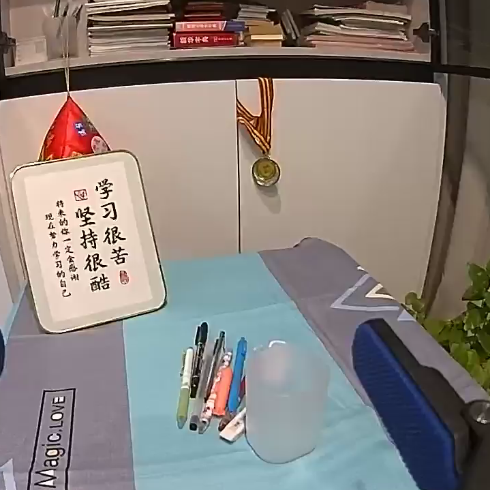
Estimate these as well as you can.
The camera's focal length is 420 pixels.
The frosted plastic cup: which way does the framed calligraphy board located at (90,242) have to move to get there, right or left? Right.
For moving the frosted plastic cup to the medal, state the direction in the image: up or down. Up.
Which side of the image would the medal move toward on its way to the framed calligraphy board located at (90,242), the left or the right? Left.
